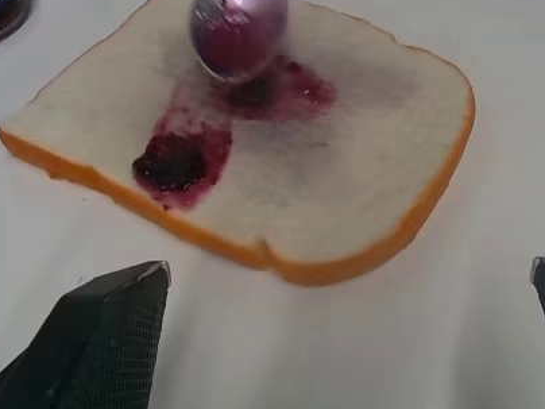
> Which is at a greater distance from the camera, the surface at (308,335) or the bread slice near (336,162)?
bread slice near (336,162)
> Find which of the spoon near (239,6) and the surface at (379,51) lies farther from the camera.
surface at (379,51)
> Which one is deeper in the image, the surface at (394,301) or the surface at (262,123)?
surface at (262,123)
